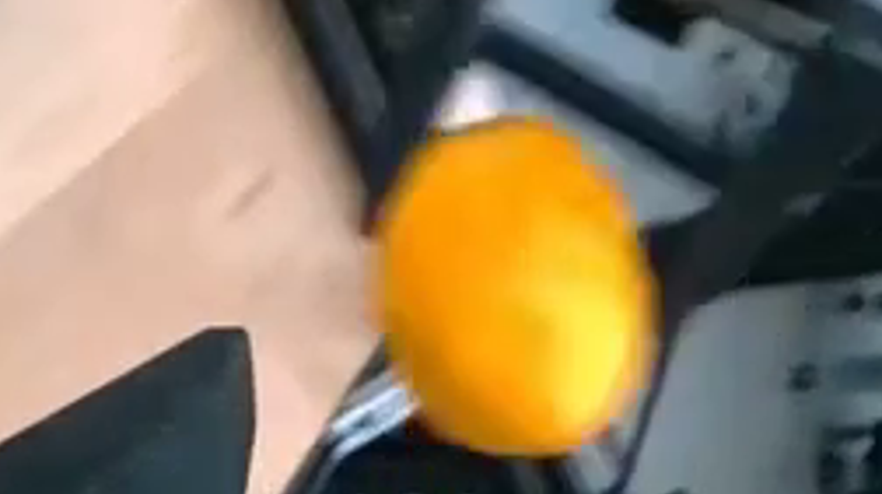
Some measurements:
the yellow lemon span across - 2.0 inches
